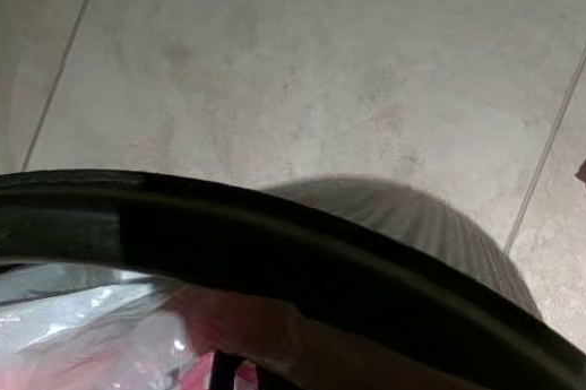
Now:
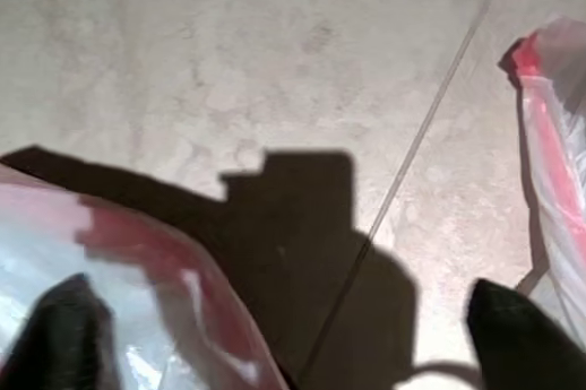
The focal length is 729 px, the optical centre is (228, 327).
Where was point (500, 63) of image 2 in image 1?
[578, 175]
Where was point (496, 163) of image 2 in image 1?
[583, 266]
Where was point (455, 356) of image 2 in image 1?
out of view
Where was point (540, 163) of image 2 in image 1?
out of view
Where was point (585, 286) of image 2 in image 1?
out of view
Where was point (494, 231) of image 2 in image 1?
out of view
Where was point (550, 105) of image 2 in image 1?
out of view
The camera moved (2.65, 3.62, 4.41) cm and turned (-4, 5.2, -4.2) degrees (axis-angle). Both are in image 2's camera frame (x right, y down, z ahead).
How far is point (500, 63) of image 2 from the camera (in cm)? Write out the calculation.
Same point in image 1: (578, 175)
Lens distortion: small
Without the rotation = (578, 175) rotated by (4, -5.2, 4.2) degrees = (516, 151)
Shift in y = 151 − 63 = 88 px
Pixels from centre = 151 − 327 = -176 px
Depth = (focal length × move down − pixels from centre × move ahead) ÷ shift = (729 × 3.62 − (-176) × 4.41) ÷ 88 = (2638.98 − (-776.16)) ÷ 88 = 3415.14 ÷ 88 = 38.8 cm
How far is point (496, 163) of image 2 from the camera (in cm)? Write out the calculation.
Same point in image 1: (583, 266)
Lens distortion: small
Without the rotation = (583, 266) rotated by (4, -5.2, 4.2) degrees = (512, 241)
Shift in y = 241 − 163 = 78 px
Pixels from centre = 241 − 327 = -86 px
Depth = (focal length × move down − pixels from centre × move ahead) ÷ shift = (729 × 3.62 − (-86) × 4.41) ÷ 78 = (2638.98 − (-379.26)) ÷ 78 = 3018.24 ÷ 78 = 38.7 cm
